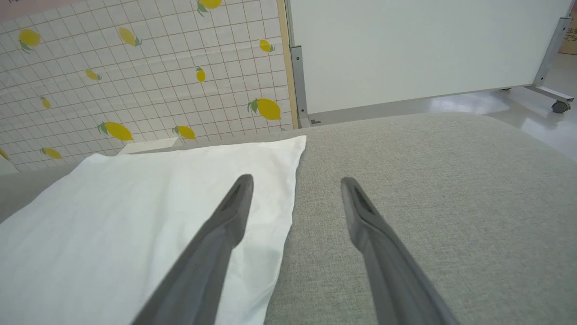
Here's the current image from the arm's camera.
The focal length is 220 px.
The difference in camera distance, the white wheeled panel at (x=405, y=45) minus the white cloth at (x=135, y=217), is 26.1 inches.
Between point (x=356, y=93) and point (x=226, y=206), the lens is nearest to point (x=226, y=206).
Relative to point (x=41, y=201), point (x=448, y=104) is further back by 30.8 inches.
From the lens, point (x=452, y=214) is about 7.1 inches away.
The distance separating the white wheeled panel at (x=405, y=45) and point (x=448, y=104) is roughly 15.4 inches.
When point (x=258, y=58) and point (x=501, y=160) are compared by camera distance, the farther is point (x=258, y=58).
